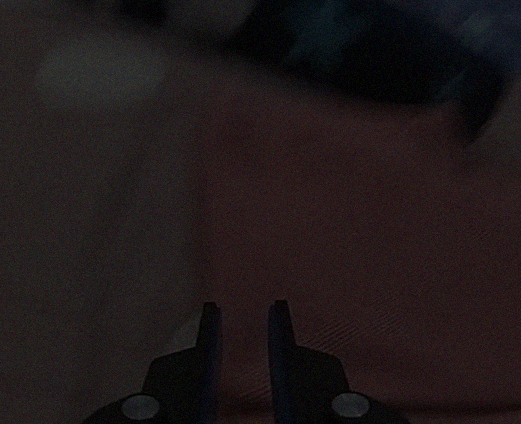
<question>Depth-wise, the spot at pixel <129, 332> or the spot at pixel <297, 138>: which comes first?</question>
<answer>the spot at pixel <129, 332></answer>
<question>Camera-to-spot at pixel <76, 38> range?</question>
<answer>9.7 in</answer>
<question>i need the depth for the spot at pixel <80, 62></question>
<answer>9.0 in</answer>
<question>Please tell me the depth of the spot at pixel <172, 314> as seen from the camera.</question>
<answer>5.9 in</answer>
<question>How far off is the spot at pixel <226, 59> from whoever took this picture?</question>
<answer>11.5 in</answer>
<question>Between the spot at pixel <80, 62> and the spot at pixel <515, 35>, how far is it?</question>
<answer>39.2 in</answer>
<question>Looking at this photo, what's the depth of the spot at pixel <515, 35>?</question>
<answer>35.0 in</answer>
